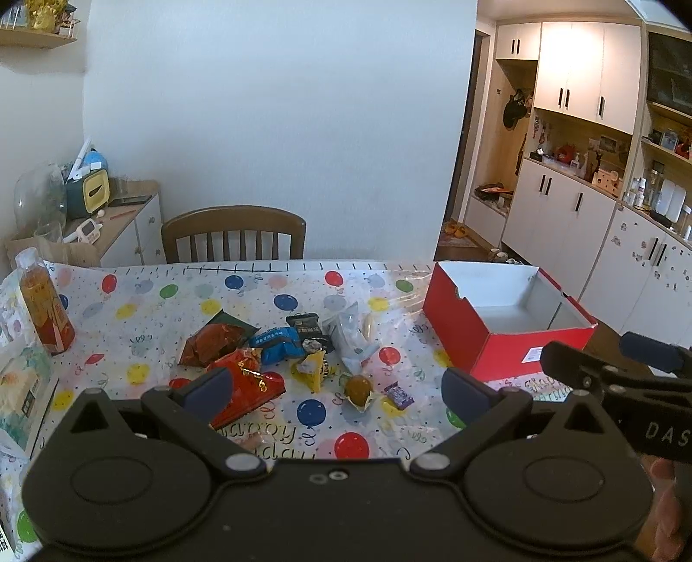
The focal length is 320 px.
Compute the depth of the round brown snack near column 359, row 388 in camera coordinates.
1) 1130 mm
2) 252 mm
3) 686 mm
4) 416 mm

4

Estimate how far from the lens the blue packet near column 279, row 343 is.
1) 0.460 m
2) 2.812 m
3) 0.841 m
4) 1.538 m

1

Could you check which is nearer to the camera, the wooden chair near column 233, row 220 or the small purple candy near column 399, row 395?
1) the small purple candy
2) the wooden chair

1

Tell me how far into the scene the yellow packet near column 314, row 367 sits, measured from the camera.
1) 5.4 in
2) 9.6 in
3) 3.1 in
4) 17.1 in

4

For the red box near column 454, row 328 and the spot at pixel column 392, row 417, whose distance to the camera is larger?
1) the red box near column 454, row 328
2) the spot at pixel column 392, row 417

1

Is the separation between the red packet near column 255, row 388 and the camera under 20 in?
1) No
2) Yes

2

